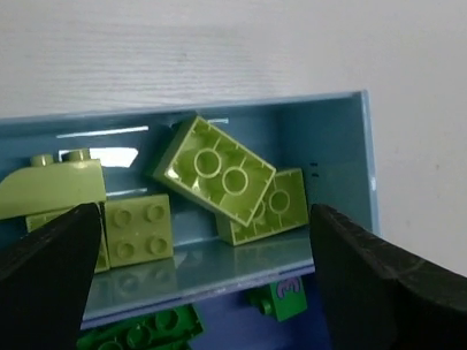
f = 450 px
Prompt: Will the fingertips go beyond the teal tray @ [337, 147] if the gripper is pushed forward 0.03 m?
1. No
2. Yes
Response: 1

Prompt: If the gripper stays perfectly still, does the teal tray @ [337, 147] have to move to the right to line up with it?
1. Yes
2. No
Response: 2

